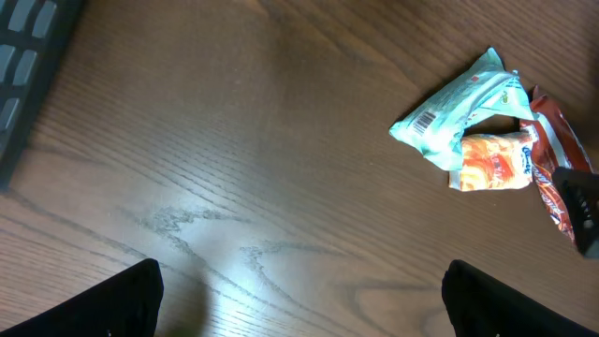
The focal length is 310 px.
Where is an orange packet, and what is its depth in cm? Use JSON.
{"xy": [498, 165], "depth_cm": 29.0}
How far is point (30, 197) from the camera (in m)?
0.273
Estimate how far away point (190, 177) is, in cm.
28.7
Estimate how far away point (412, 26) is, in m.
0.287
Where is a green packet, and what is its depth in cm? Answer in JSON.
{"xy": [485, 94], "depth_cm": 26.1}
